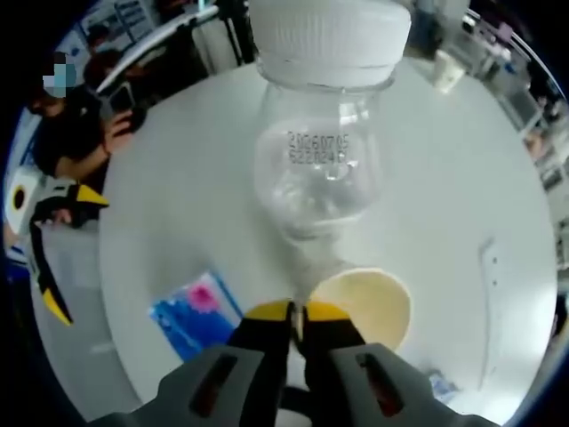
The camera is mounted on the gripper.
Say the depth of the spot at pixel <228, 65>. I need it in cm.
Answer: It's 101.4 cm away.
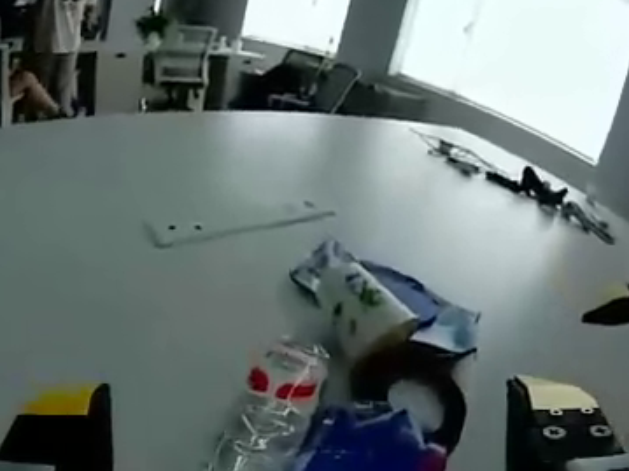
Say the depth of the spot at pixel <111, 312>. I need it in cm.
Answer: It's 30.4 cm away.
